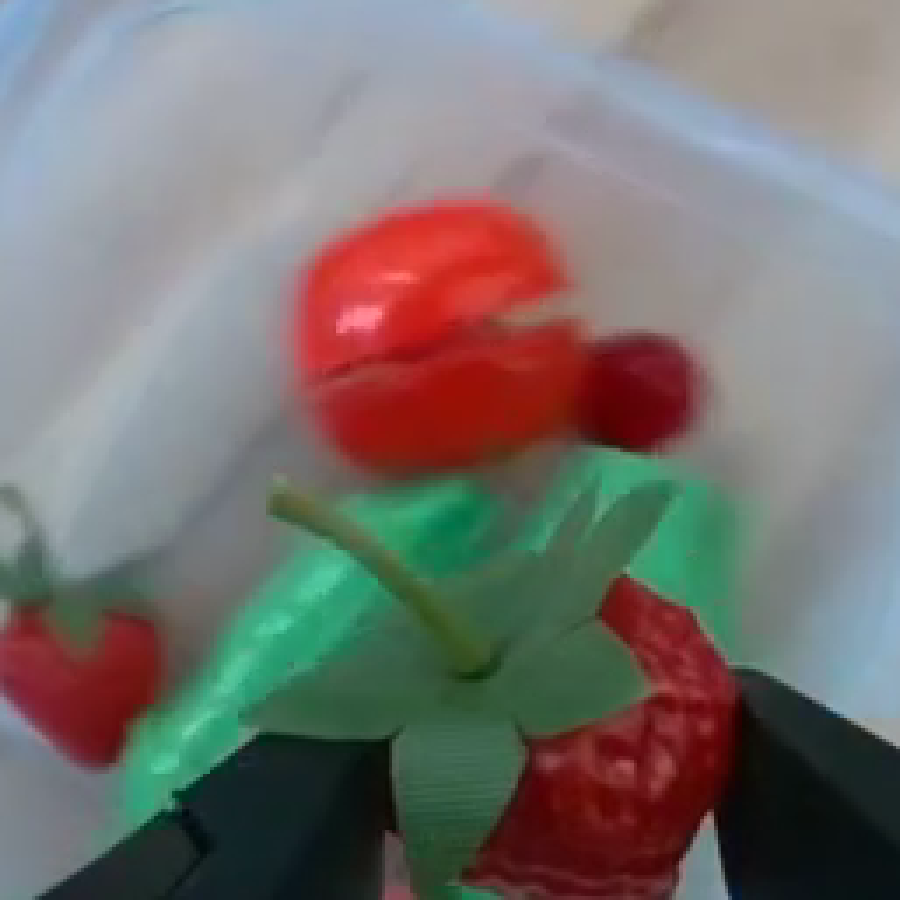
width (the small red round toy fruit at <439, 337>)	5.5cm
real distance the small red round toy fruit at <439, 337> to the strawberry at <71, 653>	10.0cm
